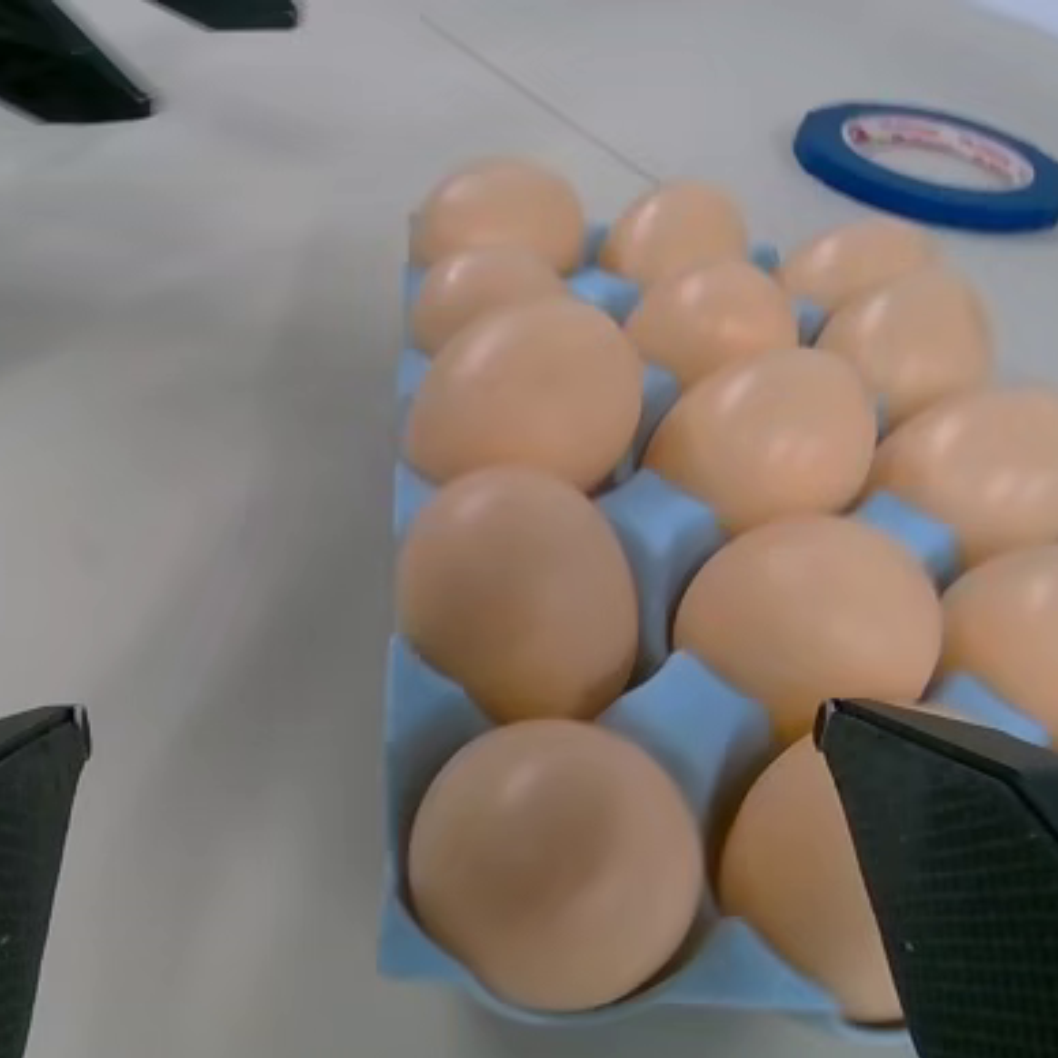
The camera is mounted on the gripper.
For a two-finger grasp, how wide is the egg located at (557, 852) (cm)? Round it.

4

